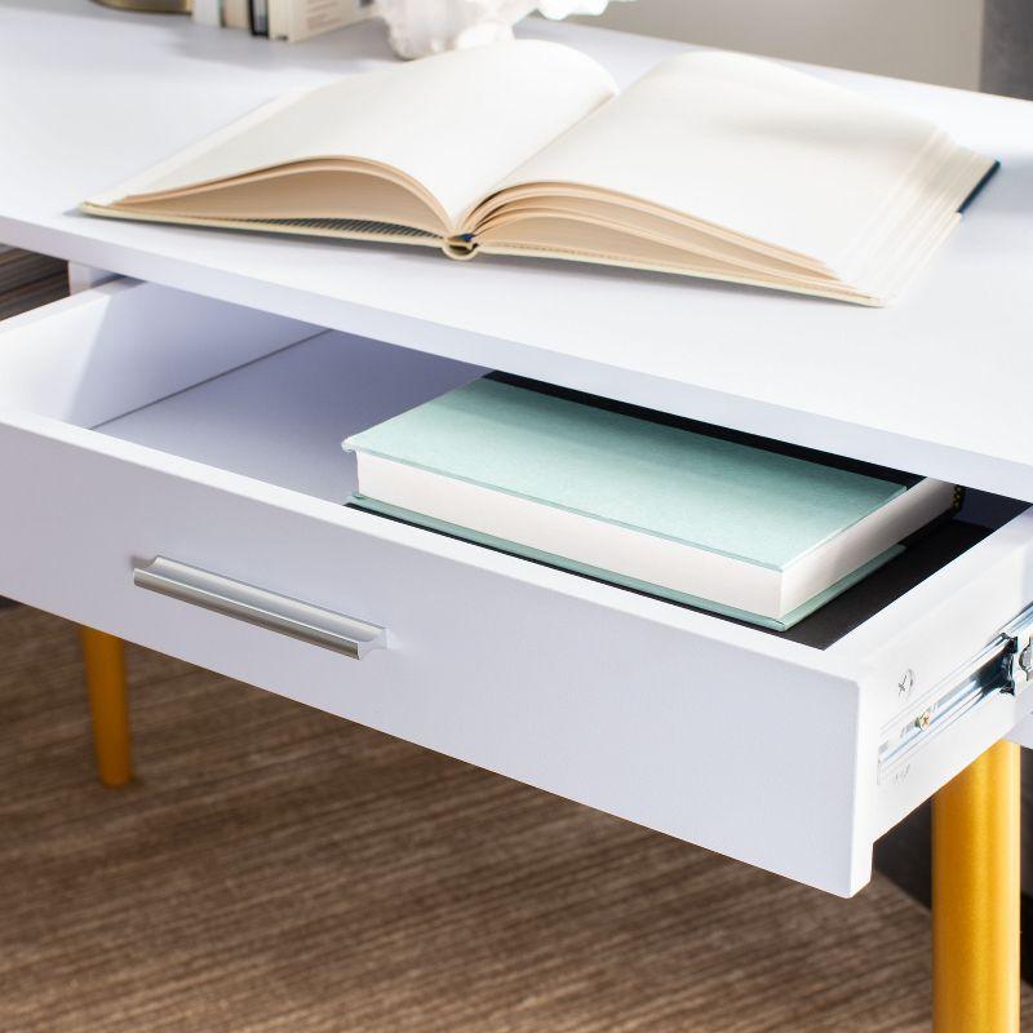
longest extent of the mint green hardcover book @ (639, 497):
7.6 inches
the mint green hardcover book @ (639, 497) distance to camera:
33.1 inches
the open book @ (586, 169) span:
12.5 inches
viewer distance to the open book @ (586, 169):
35.7 inches
